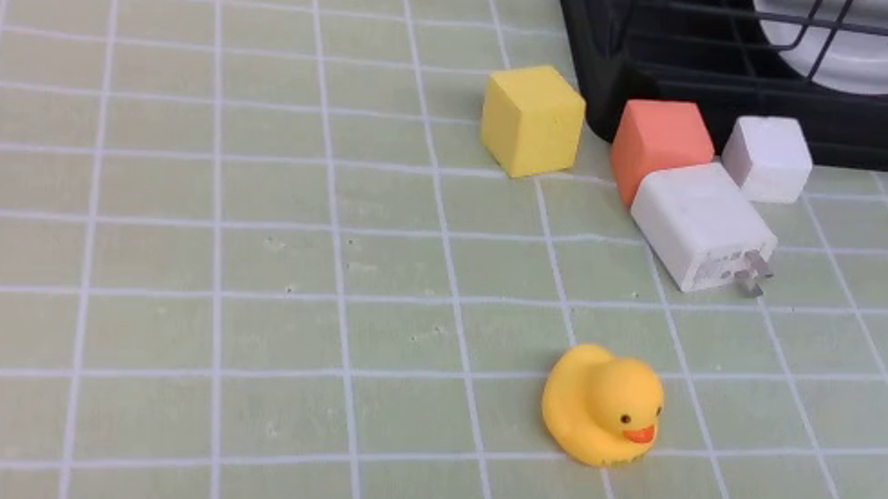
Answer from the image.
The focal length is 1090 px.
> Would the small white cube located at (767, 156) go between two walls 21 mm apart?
nope
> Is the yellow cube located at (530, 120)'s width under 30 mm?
nope
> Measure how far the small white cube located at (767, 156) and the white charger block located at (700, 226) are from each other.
75 mm
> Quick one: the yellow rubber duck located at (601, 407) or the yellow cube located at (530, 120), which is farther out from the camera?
the yellow cube
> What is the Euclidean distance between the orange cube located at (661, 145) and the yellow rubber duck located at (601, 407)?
162 mm
